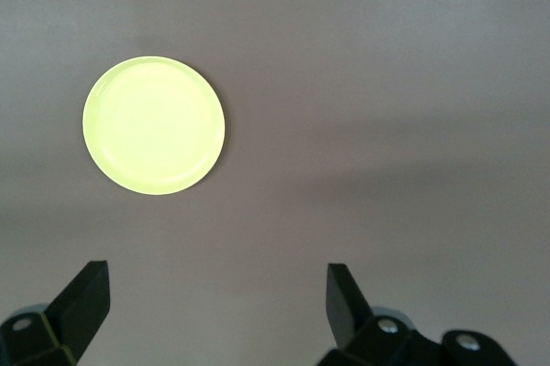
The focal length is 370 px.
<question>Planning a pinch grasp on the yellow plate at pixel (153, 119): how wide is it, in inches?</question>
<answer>around 7.3 inches</answer>
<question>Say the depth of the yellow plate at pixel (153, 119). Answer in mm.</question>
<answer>around 498 millimetres</answer>
